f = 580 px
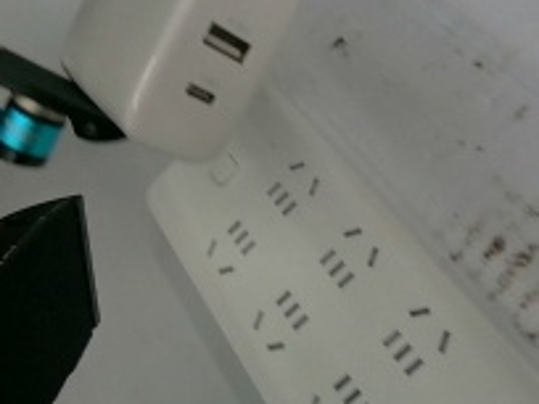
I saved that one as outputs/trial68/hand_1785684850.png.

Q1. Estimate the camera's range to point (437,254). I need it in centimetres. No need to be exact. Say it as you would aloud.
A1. twenty-four centimetres

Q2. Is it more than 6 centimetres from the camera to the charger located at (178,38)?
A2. yes

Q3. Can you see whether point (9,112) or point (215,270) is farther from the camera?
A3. point (215,270)

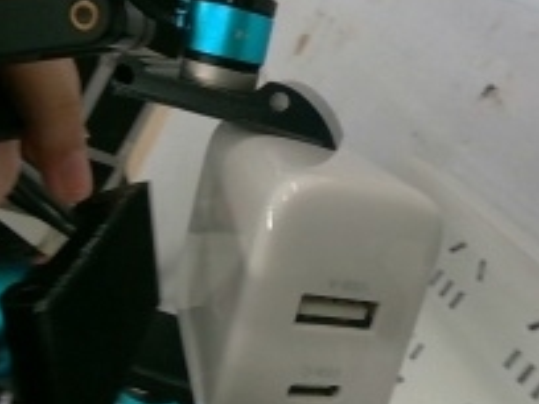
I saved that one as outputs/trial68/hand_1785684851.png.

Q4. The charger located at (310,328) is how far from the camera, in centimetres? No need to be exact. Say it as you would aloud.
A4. seven centimetres

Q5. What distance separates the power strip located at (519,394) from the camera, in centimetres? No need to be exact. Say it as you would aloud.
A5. eighteen centimetres

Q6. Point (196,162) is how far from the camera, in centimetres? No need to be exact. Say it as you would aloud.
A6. forty-six centimetres

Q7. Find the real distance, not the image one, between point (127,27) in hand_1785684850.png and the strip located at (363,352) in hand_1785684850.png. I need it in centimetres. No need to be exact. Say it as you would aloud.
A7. fourteen centimetres

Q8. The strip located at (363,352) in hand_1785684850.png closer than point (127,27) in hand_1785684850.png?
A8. no

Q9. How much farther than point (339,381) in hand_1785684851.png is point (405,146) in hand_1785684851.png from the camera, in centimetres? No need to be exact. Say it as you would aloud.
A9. twenty-two centimetres

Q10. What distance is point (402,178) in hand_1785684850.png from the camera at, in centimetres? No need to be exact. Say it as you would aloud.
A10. twenty-six centimetres

